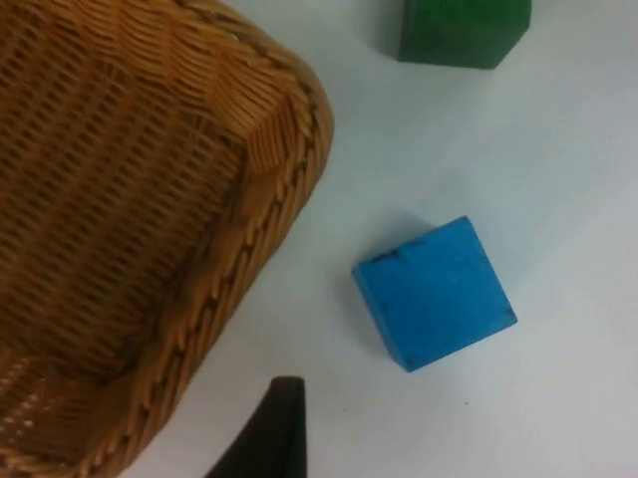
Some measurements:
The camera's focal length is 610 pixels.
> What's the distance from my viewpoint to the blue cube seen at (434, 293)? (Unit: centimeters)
24.8 centimeters
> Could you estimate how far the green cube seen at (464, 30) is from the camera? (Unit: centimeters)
26.6 centimeters
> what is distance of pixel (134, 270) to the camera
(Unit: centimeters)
28.5 centimeters
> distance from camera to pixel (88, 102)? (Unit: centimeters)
29.2 centimeters
